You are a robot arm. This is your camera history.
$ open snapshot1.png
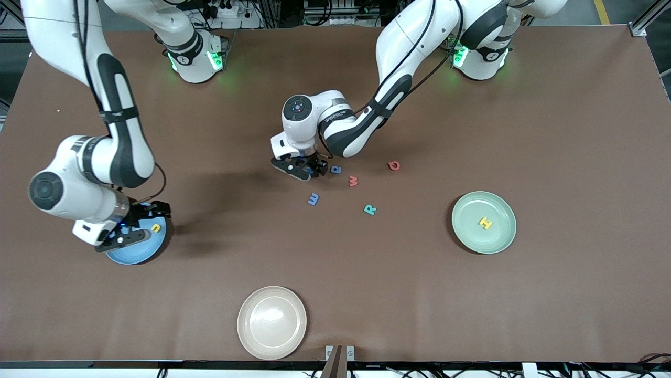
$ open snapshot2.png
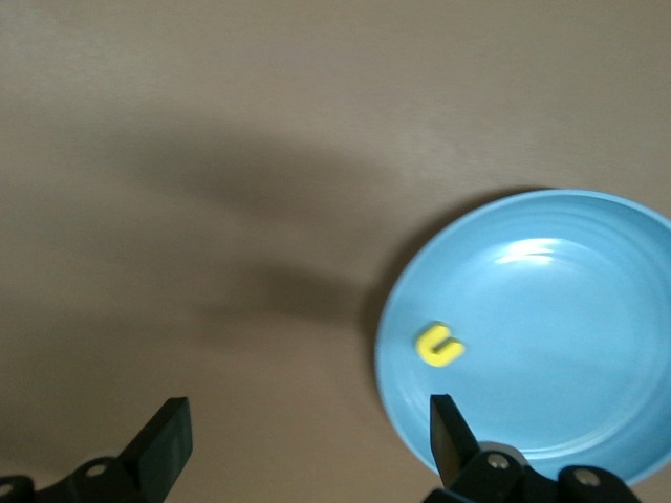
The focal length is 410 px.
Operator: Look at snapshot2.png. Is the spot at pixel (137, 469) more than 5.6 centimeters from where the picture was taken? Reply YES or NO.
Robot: YES.
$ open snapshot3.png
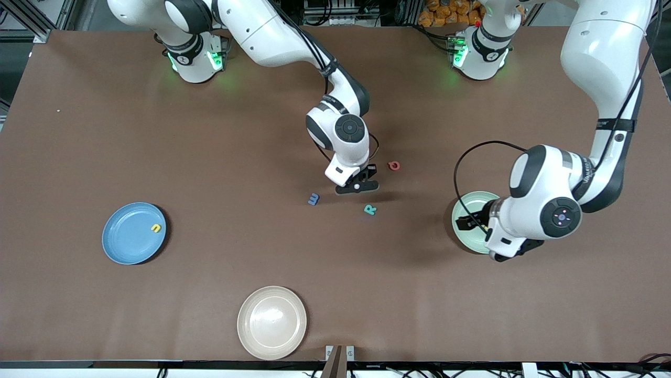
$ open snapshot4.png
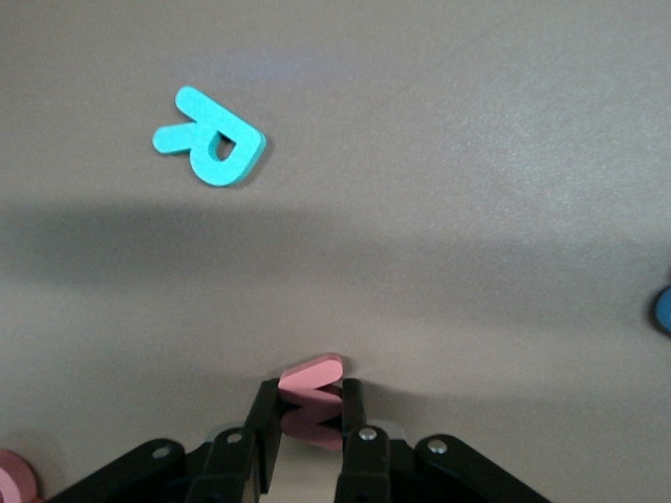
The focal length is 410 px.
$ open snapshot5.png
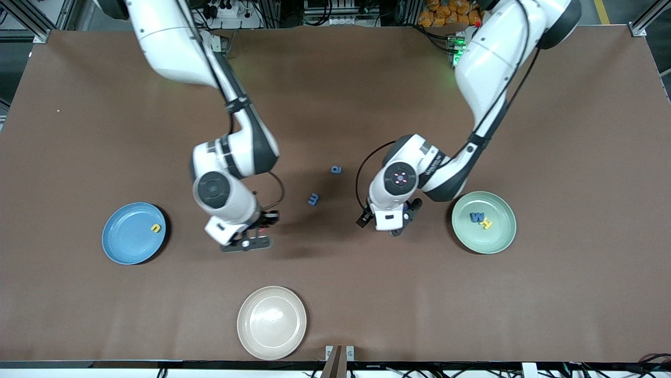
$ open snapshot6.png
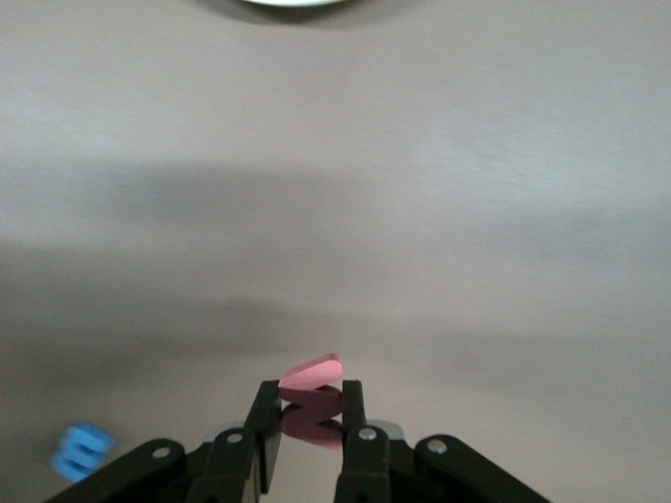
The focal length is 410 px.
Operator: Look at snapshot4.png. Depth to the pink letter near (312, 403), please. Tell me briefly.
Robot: 14.6 centimeters or so.
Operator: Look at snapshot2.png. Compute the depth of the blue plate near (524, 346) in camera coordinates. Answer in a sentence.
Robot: I'd estimate 25.2 centimeters.
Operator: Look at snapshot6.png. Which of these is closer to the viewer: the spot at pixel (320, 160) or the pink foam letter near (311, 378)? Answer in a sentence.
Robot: The nearer one is the pink foam letter near (311, 378).
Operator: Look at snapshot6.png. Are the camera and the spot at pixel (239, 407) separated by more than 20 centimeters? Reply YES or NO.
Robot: YES.
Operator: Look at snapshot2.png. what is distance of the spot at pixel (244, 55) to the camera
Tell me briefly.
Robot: Roughly 23.0 centimeters from the viewpoint.
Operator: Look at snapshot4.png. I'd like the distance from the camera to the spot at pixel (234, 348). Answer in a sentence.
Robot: It's 15.9 centimeters away.
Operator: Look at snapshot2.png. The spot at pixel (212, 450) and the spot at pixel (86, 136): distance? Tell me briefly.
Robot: Roughly 22.5 centimeters.
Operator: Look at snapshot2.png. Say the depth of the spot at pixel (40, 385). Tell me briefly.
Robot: Looks like 28.3 centimeters.
